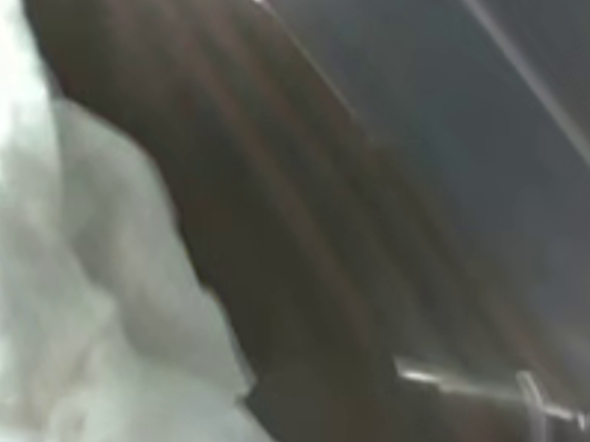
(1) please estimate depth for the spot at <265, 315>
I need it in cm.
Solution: 21.8 cm
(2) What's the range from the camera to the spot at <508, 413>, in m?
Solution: 0.238 m
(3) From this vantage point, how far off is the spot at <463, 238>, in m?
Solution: 0.234 m
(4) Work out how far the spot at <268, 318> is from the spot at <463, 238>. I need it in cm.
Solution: 5.2 cm
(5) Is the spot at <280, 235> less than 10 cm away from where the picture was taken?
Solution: no
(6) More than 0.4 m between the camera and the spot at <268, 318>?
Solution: no
